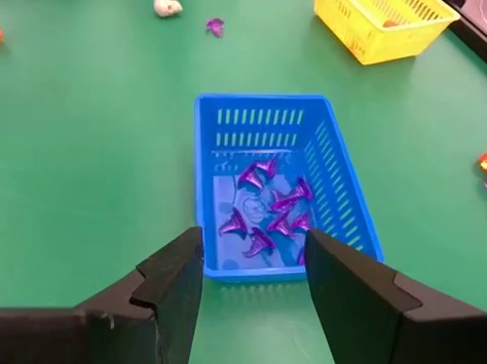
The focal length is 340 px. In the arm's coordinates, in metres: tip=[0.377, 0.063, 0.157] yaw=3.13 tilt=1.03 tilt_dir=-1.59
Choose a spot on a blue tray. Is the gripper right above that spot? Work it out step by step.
Blue tray: pixel (283, 185)
Going straight down, the gripper lands at: (237, 345)
Offset right in the image: about 0.042 m
Offset up in the image: about 0.128 m
Image right, in the arm's axes = (cos(yaw), sin(yaw)) = (cos(3.13), sin(3.13)) = (-1.000, 0.012)
Image up, in the arm's axes = (-sin(yaw), cos(yaw)) = (-0.012, -1.000)
Move = offset right * image right + offset up * image up = 0.042 * (-1.000, 0.012) + 0.128 * (-0.012, -1.000) = (-0.044, -0.127) m
Goal = tip + move = (0.377, 0.063) + (-0.044, -0.127) = (0.333, -0.064) m
Length of the move = sqrt((-0.044)^2 + (-0.127)^2) = 0.134 m
Lined up (within 0.02 m)? 0.134 >= 0.02, so no
